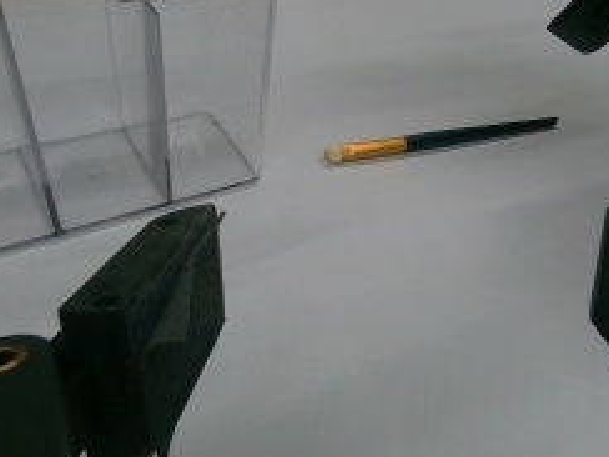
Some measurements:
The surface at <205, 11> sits 0.172 m from the camera.
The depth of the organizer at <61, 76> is 0.164 m.
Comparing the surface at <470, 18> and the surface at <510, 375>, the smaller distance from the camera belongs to the surface at <510, 375>.
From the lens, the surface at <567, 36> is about 0.220 m away.
